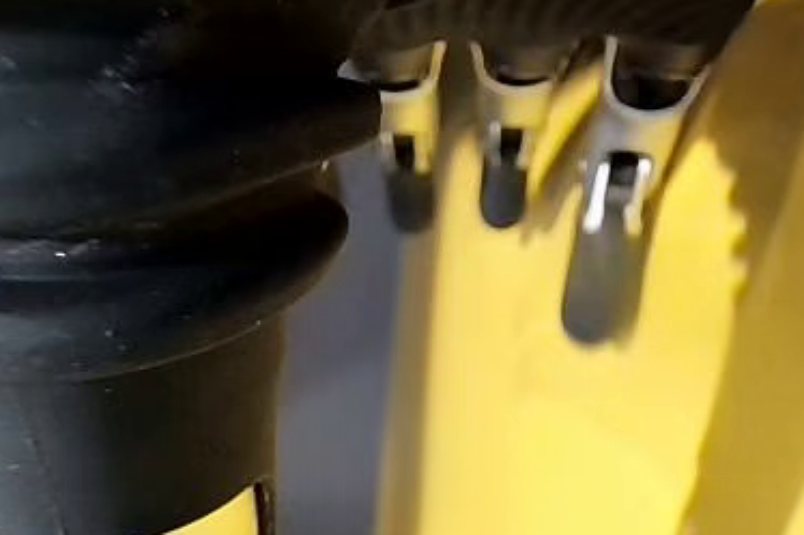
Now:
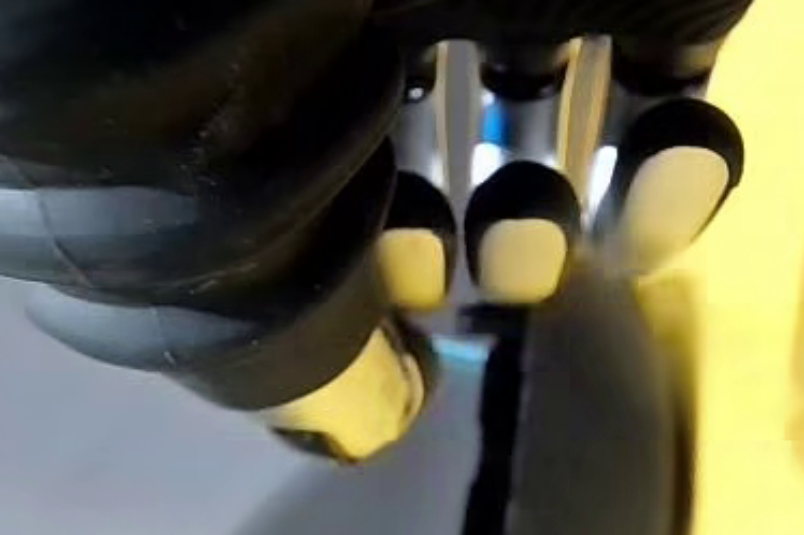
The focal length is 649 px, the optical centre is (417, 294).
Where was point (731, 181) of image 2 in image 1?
moved
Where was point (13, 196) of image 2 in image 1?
moved
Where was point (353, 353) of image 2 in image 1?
on the gripper
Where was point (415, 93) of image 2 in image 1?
moved
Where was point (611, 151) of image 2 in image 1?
moved
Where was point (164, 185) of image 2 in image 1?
on the gripper
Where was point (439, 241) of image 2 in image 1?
moved
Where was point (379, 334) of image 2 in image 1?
on the gripper
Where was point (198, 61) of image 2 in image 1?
on the gripper
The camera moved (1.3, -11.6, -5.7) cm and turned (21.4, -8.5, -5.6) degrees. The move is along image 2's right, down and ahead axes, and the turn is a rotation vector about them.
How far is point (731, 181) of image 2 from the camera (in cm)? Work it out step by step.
Match in image 1: it moved, so can't triangulate
Depth ≈ 10.4 cm
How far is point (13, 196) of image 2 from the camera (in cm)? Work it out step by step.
Match in image 1: it moved, so can't triangulate
Depth ≈ 5.3 cm
